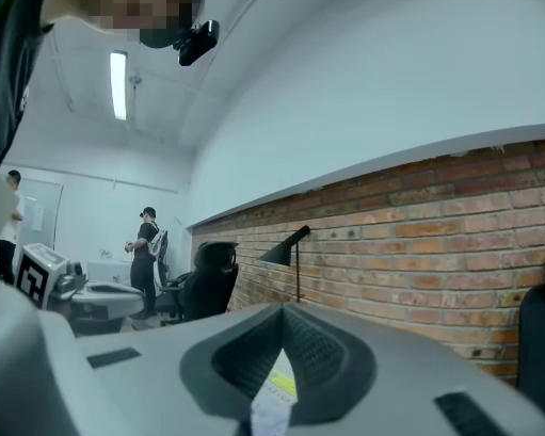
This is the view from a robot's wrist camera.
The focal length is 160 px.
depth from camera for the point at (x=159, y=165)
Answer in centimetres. 285.9
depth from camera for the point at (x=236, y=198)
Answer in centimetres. 122.3
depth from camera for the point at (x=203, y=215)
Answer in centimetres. 194.1
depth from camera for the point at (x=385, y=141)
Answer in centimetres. 42.6
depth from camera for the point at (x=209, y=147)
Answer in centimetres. 228.5
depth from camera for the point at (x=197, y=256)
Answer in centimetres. 79.0
